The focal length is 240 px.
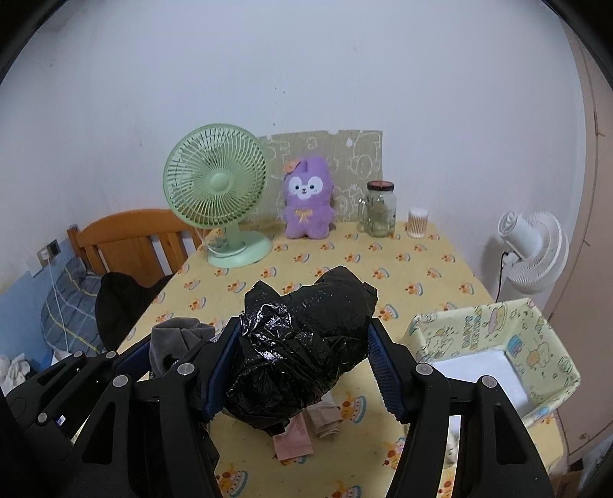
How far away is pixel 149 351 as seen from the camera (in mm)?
111

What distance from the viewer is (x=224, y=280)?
495 millimetres

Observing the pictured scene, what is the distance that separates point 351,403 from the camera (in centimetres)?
24.4

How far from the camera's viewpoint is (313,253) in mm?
565

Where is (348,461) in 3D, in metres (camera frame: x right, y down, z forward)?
(0.046, 0.208, 0.180)

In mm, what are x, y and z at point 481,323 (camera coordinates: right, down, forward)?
(214, 74, 221)

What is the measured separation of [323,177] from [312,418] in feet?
1.788

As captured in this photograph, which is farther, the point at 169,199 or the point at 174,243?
the point at 174,243

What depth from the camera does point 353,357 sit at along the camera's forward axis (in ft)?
0.344

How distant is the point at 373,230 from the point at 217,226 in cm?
39.1

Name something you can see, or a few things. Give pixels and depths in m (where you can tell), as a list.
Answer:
- white fan (533,249)
- yellow fabric storage box (536,336)
- pink paper (293,440): 0.203 m
- crumpled black plastic bag (307,345): 0.097 m

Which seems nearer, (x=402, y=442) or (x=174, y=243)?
(x=402, y=442)

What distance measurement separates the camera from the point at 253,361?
91 mm

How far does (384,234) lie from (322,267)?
0.218m

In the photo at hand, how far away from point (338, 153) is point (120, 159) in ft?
2.630

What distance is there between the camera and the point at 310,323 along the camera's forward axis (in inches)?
4.09

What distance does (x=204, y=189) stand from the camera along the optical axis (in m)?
0.399

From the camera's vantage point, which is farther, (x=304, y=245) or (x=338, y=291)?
(x=304, y=245)
